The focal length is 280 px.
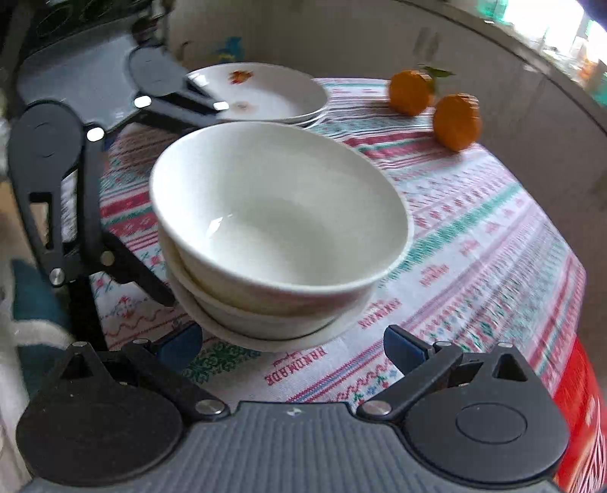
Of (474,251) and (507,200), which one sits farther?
(507,200)

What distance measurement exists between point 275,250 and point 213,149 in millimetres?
64

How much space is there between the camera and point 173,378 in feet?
0.23

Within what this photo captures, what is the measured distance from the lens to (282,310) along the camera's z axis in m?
0.09

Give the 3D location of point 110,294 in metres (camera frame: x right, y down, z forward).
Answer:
(-0.125, 0.023, 0.162)

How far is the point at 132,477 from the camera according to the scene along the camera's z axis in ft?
0.10

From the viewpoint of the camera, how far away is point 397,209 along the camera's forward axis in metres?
0.12

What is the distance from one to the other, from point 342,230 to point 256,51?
1964 millimetres

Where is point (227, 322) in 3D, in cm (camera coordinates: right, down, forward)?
(-2.7, 2.5, 11.1)

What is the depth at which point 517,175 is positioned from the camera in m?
0.73

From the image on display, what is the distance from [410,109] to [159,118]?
0.40 meters

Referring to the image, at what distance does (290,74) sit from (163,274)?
0.30 m

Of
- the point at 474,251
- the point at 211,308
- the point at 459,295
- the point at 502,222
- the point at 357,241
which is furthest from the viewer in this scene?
the point at 502,222

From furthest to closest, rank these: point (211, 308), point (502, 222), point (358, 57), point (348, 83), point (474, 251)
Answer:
point (358, 57) → point (348, 83) → point (502, 222) → point (474, 251) → point (211, 308)

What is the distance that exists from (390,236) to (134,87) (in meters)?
0.16

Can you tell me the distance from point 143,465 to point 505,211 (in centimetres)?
43.5

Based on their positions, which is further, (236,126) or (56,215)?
(236,126)

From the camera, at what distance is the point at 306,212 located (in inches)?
6.25

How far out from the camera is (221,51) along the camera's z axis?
1.32 metres

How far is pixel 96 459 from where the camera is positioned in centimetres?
3.1

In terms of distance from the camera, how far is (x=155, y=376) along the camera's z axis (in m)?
0.07

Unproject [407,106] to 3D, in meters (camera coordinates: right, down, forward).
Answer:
(0.182, -0.249, 0.381)

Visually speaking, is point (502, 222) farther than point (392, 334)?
Yes
